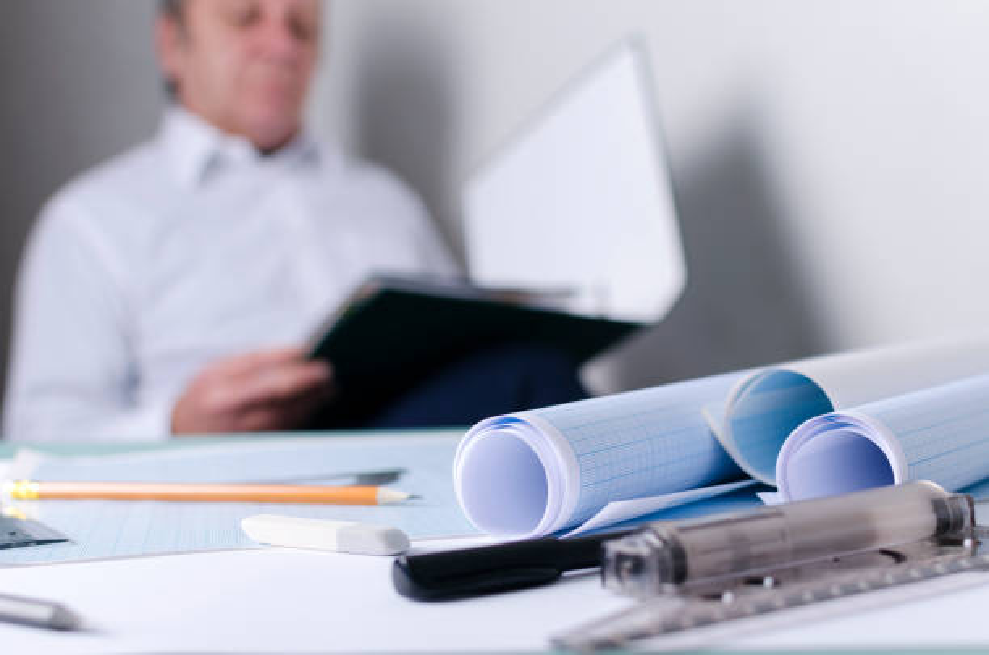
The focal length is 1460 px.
(1) Give the depth of the white eraser relative to the camera. Measure in cm.
Solution: 58.4cm.
(2) What's the as-the-crow-flies distance from the small blueprint roll at (587,458) to the black notebook at (440,335) (cm)?
Solution: 47.0cm.
(3) the small blueprint roll at (587,458) further from lens than the black notebook
Yes or no?
Solution: No.
(4) From this vantage point, how far off is point (345,497) (cm)?
Solution: 66.1cm.
